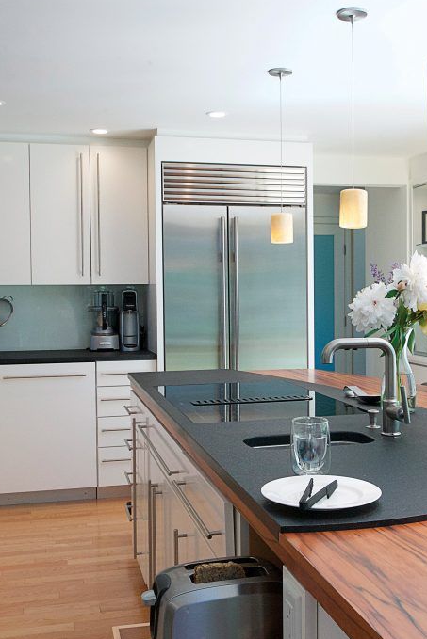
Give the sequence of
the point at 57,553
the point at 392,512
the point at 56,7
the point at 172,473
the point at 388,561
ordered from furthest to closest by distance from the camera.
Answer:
the point at 57,553, the point at 56,7, the point at 172,473, the point at 392,512, the point at 388,561

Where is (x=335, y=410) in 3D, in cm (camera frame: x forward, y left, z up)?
(257, -42, -31)

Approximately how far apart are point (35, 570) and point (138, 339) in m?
2.07

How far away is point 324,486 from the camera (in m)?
1.46

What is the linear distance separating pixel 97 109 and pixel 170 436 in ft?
8.59

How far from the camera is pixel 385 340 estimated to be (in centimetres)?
208

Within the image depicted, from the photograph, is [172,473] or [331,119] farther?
[331,119]

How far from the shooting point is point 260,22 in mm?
3056

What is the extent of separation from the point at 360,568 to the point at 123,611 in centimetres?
232

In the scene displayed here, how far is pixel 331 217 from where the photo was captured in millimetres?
7445

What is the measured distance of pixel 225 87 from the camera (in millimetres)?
4028

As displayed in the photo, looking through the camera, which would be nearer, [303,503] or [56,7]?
[303,503]

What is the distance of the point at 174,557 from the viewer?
236cm

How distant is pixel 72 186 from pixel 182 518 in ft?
11.0

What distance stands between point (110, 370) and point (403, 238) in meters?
2.71

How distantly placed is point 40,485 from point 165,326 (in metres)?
1.32

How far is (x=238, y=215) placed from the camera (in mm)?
5139

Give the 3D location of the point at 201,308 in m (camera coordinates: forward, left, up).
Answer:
(5.07, 0.08, 0.08)

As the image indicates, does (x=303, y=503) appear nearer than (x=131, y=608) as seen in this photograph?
Yes

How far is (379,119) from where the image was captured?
473cm

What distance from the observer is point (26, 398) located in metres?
4.94

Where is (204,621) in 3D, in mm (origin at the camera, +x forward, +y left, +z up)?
(1325, 16, -530)

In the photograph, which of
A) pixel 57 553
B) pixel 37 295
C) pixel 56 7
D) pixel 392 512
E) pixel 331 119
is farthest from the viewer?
pixel 37 295
